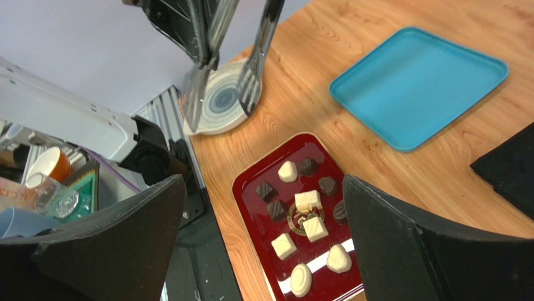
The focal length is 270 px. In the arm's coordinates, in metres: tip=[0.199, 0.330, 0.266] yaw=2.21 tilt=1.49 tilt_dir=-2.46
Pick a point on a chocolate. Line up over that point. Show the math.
Chocolate: at (315, 229)
Spot straight below the gripper: (342, 262)
Error right in the picture ≈ -0.029 m
Error up in the picture ≈ 0.044 m
Picture right, in the arm's axes = (cos(yaw), sin(yaw)) = (cos(2.21), sin(2.21)) = (-0.597, 0.803)
Picture up, in the arm's axes = (-sin(yaw), cos(yaw)) = (-0.803, -0.597)
Move = error right * picture right + error up * picture up = -0.029 * (-0.597, 0.803) + 0.044 * (-0.803, -0.597) = (-0.018, -0.050) m
New position = tip + move = (0.199, 0.330) + (-0.018, -0.050) = (0.181, 0.280) m
Length of the move = sqrt((-0.018)^2 + (-0.050)^2) = 0.053 m
Lined up already (within 0.02 m)? 0.053 >= 0.02, so no
